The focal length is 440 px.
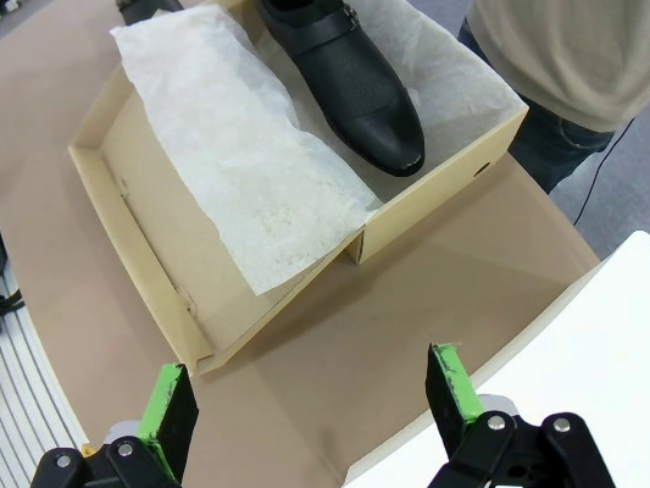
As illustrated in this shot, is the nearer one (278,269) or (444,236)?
(278,269)

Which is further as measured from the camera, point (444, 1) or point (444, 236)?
point (444, 1)

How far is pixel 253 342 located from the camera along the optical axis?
1.444ft

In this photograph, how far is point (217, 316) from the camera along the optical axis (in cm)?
43.7

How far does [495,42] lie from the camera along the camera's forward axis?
0.59 metres

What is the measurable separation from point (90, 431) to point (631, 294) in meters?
0.62

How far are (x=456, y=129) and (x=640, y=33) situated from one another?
28.6 centimetres

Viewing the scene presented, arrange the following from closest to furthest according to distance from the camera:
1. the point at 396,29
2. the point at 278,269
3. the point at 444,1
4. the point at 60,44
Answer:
the point at 278,269
the point at 396,29
the point at 60,44
the point at 444,1

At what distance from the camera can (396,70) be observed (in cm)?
47.7

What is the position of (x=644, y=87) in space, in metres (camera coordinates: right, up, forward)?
(0.451, 0.220, 0.477)

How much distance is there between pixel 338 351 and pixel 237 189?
0.19 meters

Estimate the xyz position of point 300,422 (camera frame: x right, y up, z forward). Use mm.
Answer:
(-24, -177, 413)

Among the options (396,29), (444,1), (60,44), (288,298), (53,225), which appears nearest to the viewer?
(288,298)

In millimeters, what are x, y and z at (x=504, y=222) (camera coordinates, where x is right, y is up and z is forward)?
(205, 24, 475)

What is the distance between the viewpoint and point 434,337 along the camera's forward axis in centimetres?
43.6

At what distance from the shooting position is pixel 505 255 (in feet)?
1.51

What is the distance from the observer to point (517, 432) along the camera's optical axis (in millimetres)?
94

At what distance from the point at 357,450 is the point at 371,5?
0.49 m

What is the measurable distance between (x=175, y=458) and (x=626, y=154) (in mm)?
1925

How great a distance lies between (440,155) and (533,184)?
12.4cm

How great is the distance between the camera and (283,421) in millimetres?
414

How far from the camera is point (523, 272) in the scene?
0.45 meters

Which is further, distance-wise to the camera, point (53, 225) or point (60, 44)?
point (60, 44)
